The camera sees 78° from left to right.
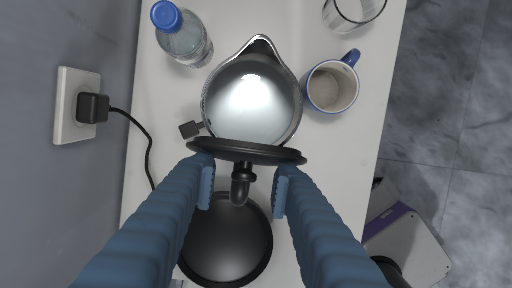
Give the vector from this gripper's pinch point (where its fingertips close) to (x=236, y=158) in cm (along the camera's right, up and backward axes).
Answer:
(-0.6, 2.5, 1.4)

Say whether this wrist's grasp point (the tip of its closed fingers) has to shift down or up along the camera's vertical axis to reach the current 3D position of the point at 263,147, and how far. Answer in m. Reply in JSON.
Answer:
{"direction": "up", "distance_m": 0.035}

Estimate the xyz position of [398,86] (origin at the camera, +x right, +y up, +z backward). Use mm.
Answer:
(622, 251, -1390)

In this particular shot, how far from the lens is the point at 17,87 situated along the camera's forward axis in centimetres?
27.8

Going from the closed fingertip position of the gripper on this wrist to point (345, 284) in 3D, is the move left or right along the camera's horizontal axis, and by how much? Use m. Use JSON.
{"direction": "right", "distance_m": 0.042}

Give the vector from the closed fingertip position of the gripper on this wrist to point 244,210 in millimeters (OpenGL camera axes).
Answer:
(-9, -81, -268)

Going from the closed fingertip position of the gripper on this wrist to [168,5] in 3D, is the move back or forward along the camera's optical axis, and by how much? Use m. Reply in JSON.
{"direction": "forward", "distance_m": 0.032}

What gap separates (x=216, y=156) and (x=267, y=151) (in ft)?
0.169

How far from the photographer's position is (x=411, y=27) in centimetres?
136.2

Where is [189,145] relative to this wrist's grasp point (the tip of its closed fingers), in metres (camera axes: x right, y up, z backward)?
(-0.047, 0.036, 0.019)

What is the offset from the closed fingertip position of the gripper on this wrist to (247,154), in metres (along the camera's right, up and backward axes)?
(0.005, 0.029, 0.028)

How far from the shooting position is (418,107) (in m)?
1.404

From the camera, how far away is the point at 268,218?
588mm

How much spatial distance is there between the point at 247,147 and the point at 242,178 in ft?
0.104

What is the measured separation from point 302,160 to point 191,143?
0.099 meters

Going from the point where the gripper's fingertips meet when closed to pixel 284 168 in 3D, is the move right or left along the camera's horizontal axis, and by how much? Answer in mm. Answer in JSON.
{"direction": "right", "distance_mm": 38}

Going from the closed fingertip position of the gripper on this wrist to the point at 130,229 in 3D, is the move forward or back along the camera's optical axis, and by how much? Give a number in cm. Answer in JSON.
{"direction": "back", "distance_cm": 17.2}

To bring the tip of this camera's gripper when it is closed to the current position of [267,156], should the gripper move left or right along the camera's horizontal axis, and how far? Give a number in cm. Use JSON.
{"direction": "right", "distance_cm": 2.2}

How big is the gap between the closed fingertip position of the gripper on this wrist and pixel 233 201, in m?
0.106

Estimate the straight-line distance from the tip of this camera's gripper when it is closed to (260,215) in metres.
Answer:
0.282
